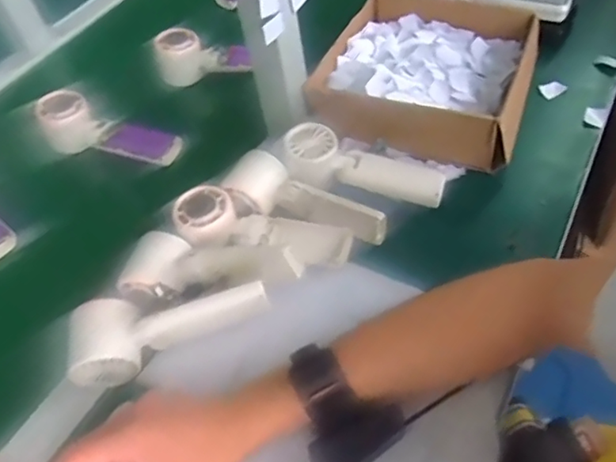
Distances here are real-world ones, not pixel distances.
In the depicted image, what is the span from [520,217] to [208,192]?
0.306 m

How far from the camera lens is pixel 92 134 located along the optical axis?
0.662 m

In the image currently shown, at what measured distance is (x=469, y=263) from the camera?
0.527 meters

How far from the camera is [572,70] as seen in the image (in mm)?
652

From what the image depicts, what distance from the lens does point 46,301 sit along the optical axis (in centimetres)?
78.0

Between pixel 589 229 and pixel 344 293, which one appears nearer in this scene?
pixel 344 293

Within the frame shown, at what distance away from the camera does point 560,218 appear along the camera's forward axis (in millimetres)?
555

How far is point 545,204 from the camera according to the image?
56.6 cm

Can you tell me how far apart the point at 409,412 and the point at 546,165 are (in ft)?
1.058

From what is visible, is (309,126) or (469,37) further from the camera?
(469,37)

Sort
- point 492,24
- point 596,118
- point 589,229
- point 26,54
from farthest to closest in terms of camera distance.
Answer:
point 589,229 > point 26,54 > point 492,24 > point 596,118

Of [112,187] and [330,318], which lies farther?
[112,187]

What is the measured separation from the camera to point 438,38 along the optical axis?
66.0cm

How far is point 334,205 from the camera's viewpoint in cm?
53.1

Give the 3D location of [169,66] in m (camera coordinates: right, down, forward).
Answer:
(-0.173, -0.206, 0.710)

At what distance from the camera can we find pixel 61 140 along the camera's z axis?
662 millimetres

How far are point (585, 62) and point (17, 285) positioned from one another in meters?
0.767

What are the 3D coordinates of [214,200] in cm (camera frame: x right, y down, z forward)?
(-8.6, -2.9, 53.2)

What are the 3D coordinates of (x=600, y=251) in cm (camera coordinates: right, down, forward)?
(49.9, 3.5, 94.5)

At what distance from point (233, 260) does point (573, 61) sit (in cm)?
48.1

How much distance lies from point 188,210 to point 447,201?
248mm

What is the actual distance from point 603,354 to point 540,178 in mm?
283

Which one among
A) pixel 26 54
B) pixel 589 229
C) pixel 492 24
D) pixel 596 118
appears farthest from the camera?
pixel 589 229
